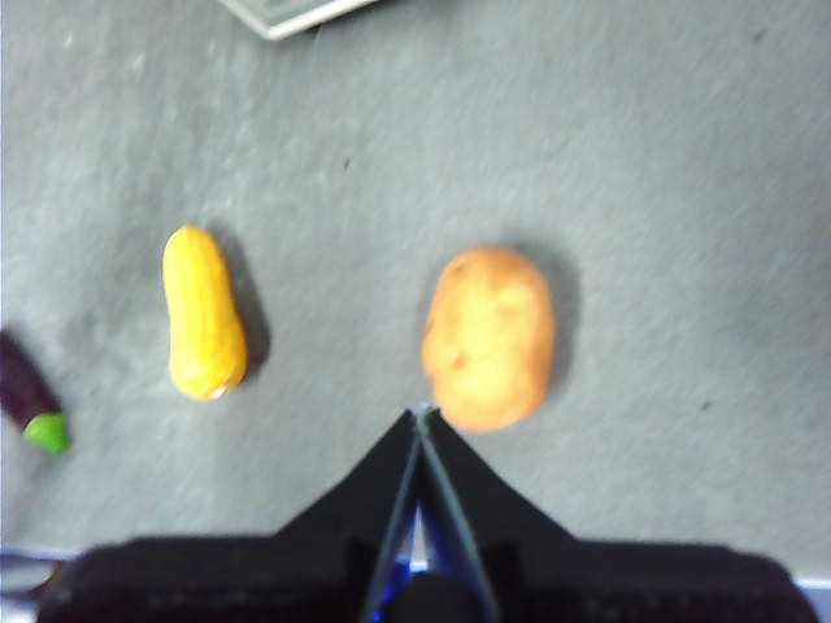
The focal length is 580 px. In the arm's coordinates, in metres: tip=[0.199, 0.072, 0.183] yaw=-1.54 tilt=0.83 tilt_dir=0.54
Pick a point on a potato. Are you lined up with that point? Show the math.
Potato: at (490, 338)
Where the gripper would land, going straight down: (592, 471)
Offset right in the picture ≈ -0.029 m
Offset up in the picture ≈ 0.055 m
Picture right, in the arm's axes = (cos(yaw), sin(yaw)) = (cos(-1.54), sin(-1.54)) = (0.031, -1.000)
Picture up, in the arm's axes = (-sin(yaw), cos(yaw)) = (1.000, 0.031)
Move = offset right × picture right + offset up × picture up = -0.029 × (0.031, -1.000) + 0.055 × (1.000, 0.031) = (0.054, 0.031) m
Goal = tip + move = (0.199, 0.072) + (0.054, 0.031) = (0.253, 0.103) m
Distance to move = √(0.054² + 0.031²) = 0.062 m
Lined up (within 0.02 m)? 0.062 ≥ 0.02, so no
